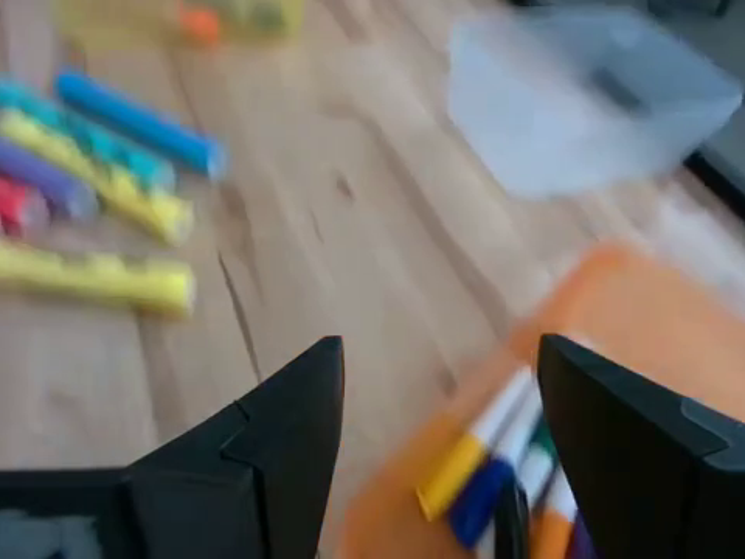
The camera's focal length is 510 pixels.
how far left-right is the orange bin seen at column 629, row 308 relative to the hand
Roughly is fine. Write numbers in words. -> Twelve centimetres to the right
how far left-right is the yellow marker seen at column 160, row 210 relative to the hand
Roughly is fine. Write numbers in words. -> Fourteen centimetres to the left
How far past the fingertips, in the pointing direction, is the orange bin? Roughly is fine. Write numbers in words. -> Seventeen centimetres
